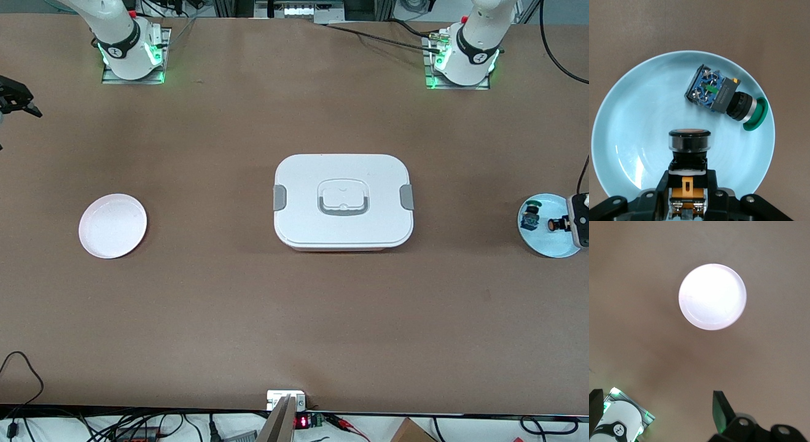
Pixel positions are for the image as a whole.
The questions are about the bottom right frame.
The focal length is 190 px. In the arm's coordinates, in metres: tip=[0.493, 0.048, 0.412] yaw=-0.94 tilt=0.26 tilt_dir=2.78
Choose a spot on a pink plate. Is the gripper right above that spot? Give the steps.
Pink plate: at (712, 297)
Going straight down, the gripper lands at: (696, 312)
Offset right in the image: about 0.044 m
Offset up in the image: about 0.046 m
Image right, in the arm's axes = (cos(yaw), sin(yaw)) = (cos(-0.94), sin(-0.94)) = (0.590, -0.808)
Image up, in the arm's axes = (-sin(yaw), cos(yaw)) = (0.808, 0.590)
Move = offset right * image right + offset up * image up = 0.044 * (0.590, -0.808) + 0.046 * (0.808, 0.590) = (0.063, -0.008) m
New position = tip + move = (0.493, 0.048) + (0.063, -0.008) = (0.556, 0.040) m
Length of the move = sqrt(0.063^2 + (-0.008)^2) = 0.064 m
Lined up (within 0.02 m)? 0.064 >= 0.02, so no
